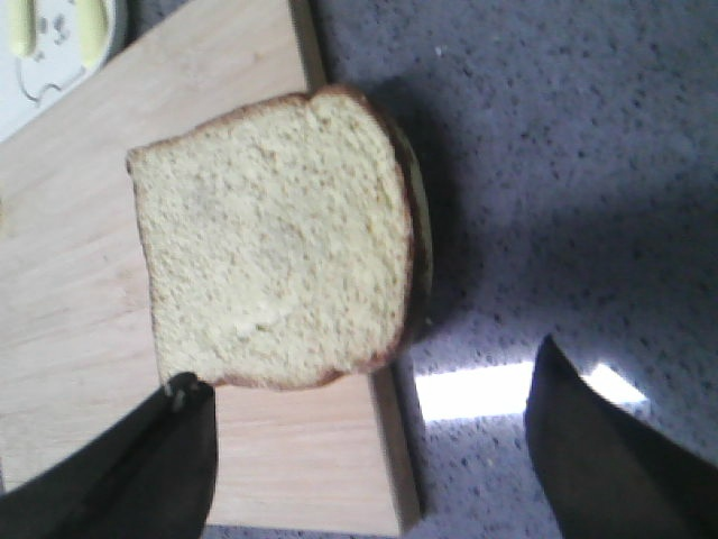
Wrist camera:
1. Depth reading at the spot at pixel (154, 162)?
A. 85 millimetres
B. 147 millimetres
C. 256 millimetres
C.
2. The spot at pixel (597, 300) and the spot at pixel (244, 356): which of them is farther from the lens?
A. the spot at pixel (597, 300)
B. the spot at pixel (244, 356)
B.
3. Ranking the spot at pixel (53, 400) and the spot at pixel (301, 520) by distance from the camera, which comes out farther?
A. the spot at pixel (53, 400)
B. the spot at pixel (301, 520)
A.
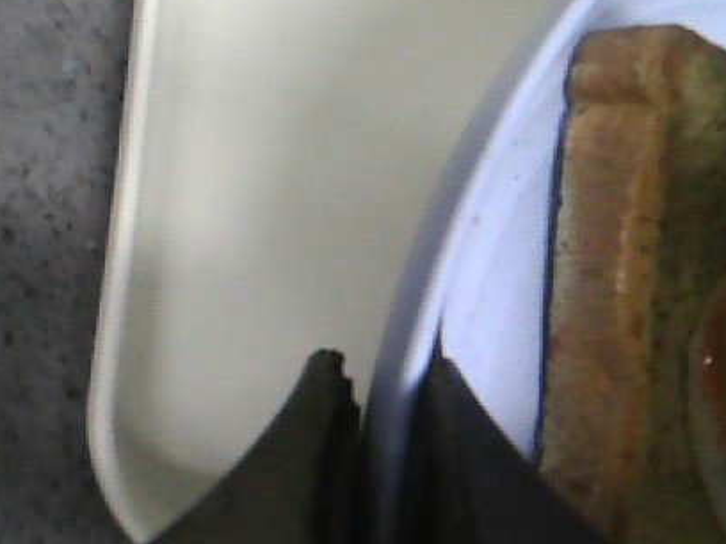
4. Depth reading at the spot at pixel (152, 452)?
A. 397 millimetres
B. 181 millimetres
C. 82 millimetres
B.
5. The spot at pixel (111, 342) and the spot at pixel (629, 272): which of them is farther from the lens?
A. the spot at pixel (629, 272)
B. the spot at pixel (111, 342)
B.
6. Ranking the spot at pixel (383, 212) and the spot at pixel (61, 267) by distance from the camera, which comes out farther?
A. the spot at pixel (61, 267)
B. the spot at pixel (383, 212)
B.
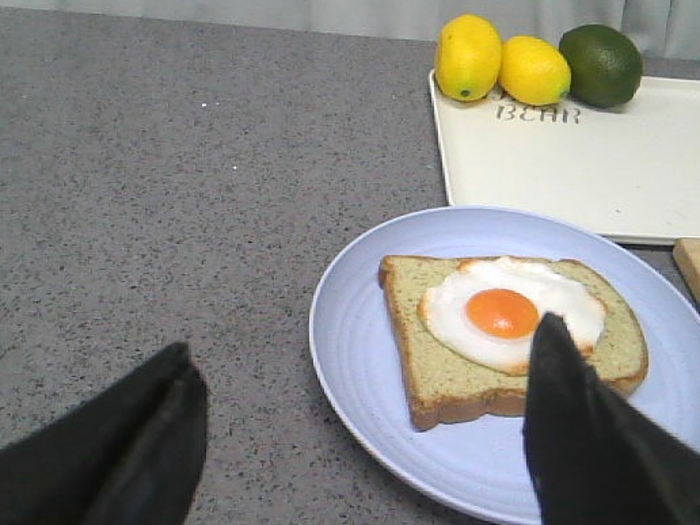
7. Depth reading at the spot at pixel (137, 322)?
A. 394 millimetres
B. 612 millimetres
A.
8. The spot at pixel (274, 201) and the spot at pixel (448, 486): which of them is farther from the lens?
A. the spot at pixel (448, 486)
B. the spot at pixel (274, 201)
B.
9. Ranking the spot at pixel (514, 163) and the spot at pixel (2, 387) by distance from the camera, which comes out farther?
A. the spot at pixel (2, 387)
B. the spot at pixel (514, 163)
B.
